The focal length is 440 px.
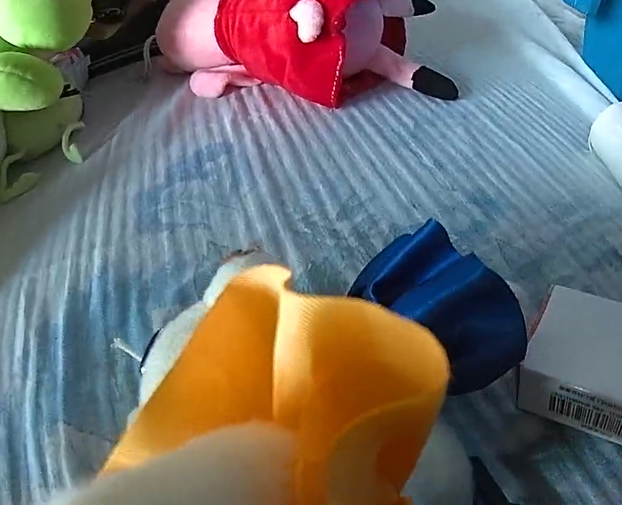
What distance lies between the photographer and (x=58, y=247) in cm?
20.0

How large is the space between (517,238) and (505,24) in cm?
37.2

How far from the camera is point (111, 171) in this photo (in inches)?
9.54

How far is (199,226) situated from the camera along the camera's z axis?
7.75 inches

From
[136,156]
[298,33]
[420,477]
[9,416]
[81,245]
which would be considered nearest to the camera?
[420,477]

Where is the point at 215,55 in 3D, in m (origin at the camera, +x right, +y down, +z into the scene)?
(-0.067, -0.145, 0.291)

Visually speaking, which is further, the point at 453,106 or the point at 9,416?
the point at 453,106

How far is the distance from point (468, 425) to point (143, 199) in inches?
7.26

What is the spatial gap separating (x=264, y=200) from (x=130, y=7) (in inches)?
10.91

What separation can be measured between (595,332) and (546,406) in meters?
0.028

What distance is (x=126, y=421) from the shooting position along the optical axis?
0.133m

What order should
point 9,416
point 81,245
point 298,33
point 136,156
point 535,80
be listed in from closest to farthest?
point 9,416 < point 81,245 < point 298,33 < point 136,156 < point 535,80

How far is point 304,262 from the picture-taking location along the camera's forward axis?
17.7 cm

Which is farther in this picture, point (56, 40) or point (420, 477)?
point (56, 40)

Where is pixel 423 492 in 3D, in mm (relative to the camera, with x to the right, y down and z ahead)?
(23, 48, 78)

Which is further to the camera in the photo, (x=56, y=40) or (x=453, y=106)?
(x=453, y=106)

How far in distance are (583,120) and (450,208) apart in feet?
0.549

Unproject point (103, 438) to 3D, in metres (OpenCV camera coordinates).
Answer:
(-0.072, 0.060, 0.129)

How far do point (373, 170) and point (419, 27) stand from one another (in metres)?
0.268

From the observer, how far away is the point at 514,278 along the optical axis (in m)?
0.165

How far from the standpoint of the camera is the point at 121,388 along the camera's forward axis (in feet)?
0.465

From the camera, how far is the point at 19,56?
0.202 m

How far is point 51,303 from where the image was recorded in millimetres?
175
